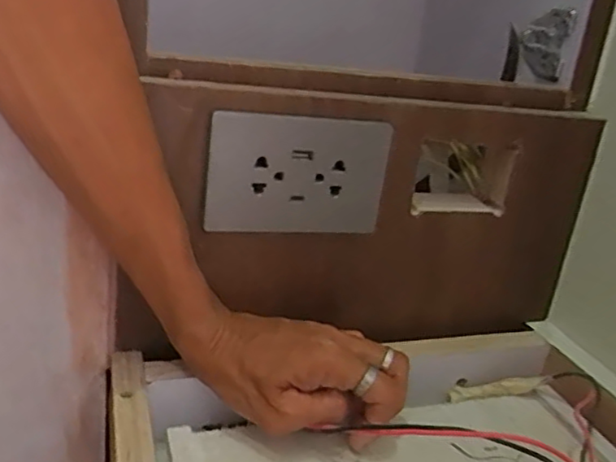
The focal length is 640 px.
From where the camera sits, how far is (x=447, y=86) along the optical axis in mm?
468

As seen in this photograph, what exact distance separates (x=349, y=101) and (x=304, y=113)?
0.033m

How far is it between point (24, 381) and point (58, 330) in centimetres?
4.0

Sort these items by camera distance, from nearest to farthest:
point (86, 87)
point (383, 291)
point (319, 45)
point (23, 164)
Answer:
point (86, 87) → point (23, 164) → point (383, 291) → point (319, 45)

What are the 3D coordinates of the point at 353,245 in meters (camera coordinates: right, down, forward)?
(0.033, 0.010, 0.455)

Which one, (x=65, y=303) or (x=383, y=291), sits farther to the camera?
(x=383, y=291)

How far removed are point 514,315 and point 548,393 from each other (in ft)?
0.260

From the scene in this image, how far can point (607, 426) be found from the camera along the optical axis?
17.44 inches

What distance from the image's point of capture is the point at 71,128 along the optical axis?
0.302 meters

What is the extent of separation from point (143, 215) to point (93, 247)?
0.254 feet

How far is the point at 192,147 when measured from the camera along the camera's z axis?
384 millimetres

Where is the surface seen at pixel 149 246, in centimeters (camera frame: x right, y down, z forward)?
(-8.5, 0.9, 34.3)

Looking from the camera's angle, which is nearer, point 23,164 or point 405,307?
point 23,164

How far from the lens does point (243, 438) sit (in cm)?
40.7

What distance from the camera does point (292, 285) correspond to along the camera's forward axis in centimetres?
45.7

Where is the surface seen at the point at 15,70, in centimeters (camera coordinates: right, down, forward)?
(-13.0, -7.1, 28.3)

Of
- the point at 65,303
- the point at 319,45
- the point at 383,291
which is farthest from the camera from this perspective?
the point at 319,45

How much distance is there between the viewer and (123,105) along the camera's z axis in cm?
31.1

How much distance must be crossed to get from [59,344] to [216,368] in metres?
0.108

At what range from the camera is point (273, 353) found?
380 mm

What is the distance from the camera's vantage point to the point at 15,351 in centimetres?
40.0

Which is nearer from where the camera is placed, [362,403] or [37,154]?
[37,154]

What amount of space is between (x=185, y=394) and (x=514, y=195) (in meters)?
0.297
